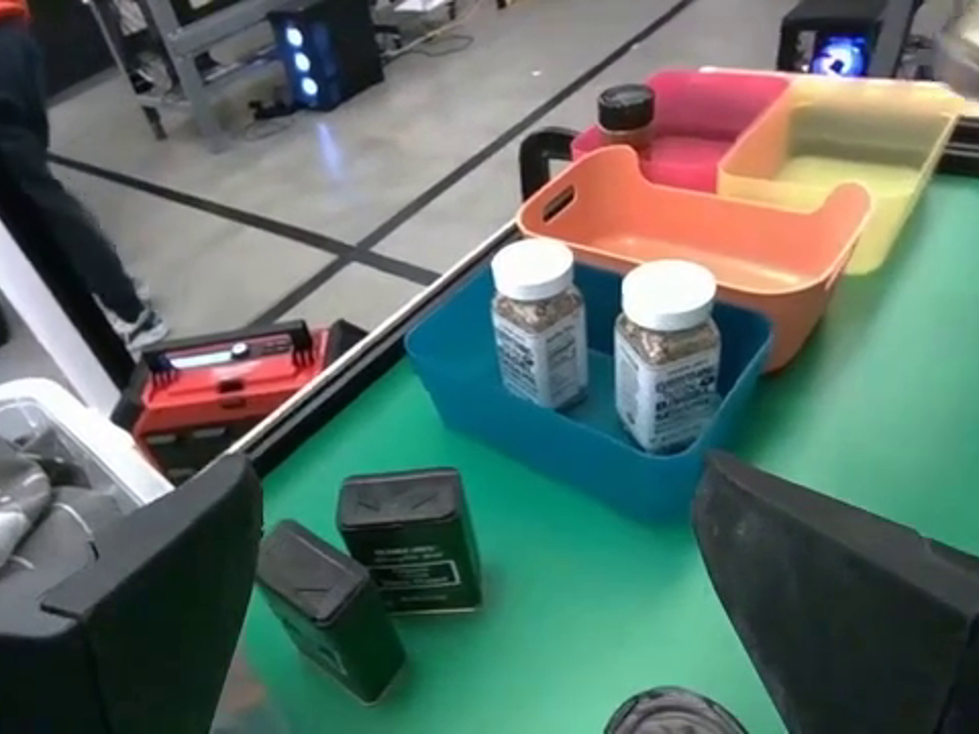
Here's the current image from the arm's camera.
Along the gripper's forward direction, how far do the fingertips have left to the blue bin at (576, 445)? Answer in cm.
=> 22.0 centimeters
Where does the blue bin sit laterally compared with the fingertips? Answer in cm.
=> 7.4 centimeters to the right
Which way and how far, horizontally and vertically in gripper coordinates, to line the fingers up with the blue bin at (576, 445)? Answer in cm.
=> 7.4 centimeters to the right, 10.1 centimeters down
